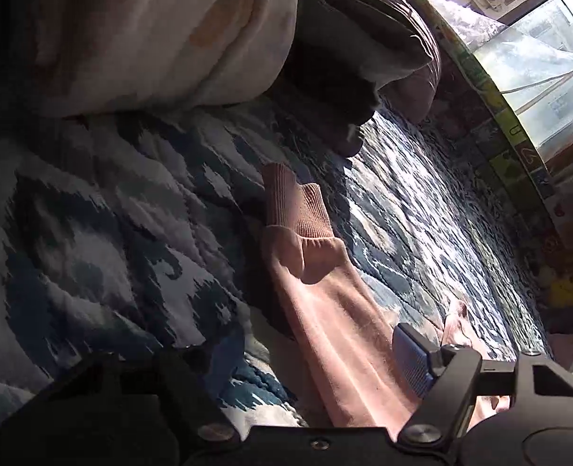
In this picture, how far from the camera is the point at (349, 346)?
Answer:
20.3 cm
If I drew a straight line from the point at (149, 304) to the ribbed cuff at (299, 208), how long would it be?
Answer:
12.1 cm
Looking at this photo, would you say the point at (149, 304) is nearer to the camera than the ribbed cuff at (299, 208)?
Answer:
yes
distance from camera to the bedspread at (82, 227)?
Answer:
12.9 cm
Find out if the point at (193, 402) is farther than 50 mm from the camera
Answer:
yes
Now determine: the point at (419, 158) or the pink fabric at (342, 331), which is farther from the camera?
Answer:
the point at (419, 158)
